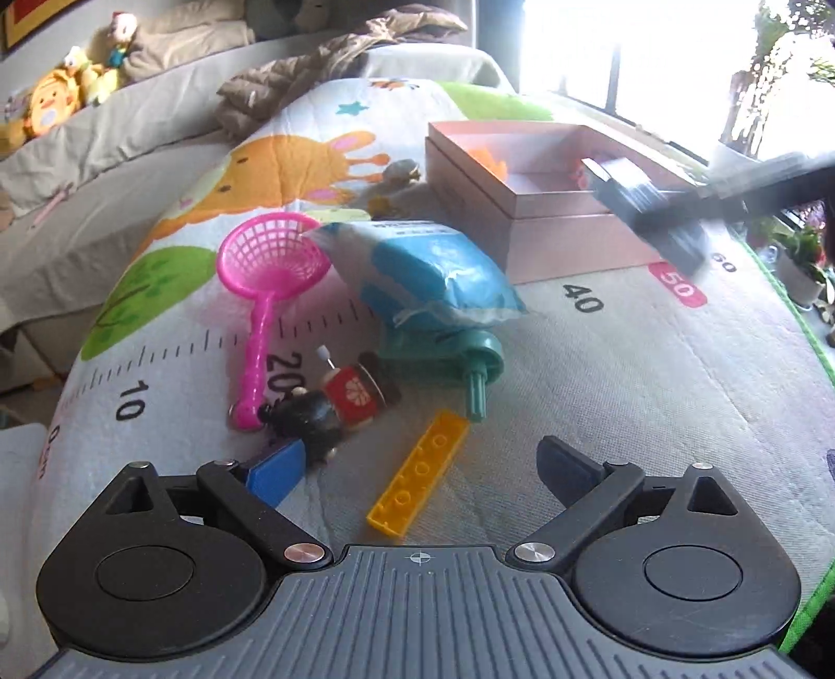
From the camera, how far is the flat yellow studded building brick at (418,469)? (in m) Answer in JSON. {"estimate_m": 0.163}
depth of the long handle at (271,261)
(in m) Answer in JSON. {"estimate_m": 0.260}
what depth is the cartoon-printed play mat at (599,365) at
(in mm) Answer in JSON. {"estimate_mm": 215}
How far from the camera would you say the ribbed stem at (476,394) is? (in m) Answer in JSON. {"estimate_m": 0.182}
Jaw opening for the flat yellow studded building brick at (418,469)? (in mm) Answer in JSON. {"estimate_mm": 18}
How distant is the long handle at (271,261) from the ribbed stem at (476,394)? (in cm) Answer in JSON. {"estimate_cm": 17.3}
